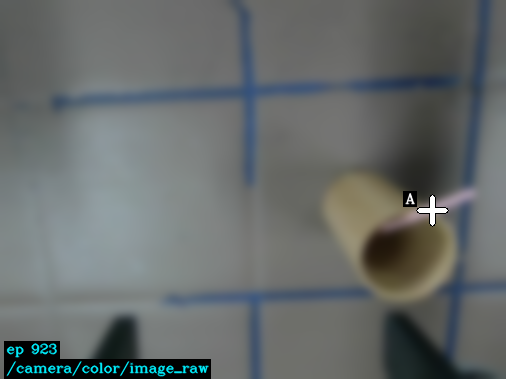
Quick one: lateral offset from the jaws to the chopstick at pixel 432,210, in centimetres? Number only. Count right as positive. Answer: 14.4
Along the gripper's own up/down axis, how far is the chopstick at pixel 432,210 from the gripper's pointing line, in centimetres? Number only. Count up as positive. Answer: 1.9
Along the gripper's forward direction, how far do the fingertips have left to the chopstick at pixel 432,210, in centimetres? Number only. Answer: 15.2
